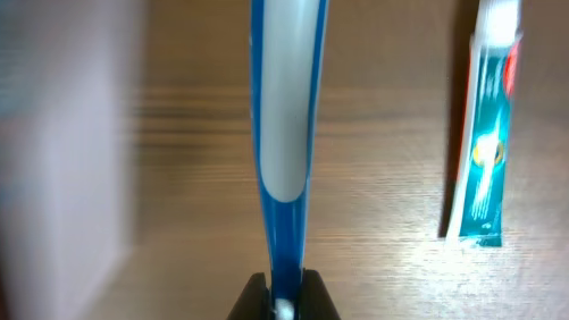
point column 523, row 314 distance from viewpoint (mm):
257
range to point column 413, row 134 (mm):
211
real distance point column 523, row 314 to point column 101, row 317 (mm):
302
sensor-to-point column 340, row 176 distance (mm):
222
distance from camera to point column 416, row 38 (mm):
191
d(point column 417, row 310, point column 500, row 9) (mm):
196
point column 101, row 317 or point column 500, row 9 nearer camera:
point column 500, row 9
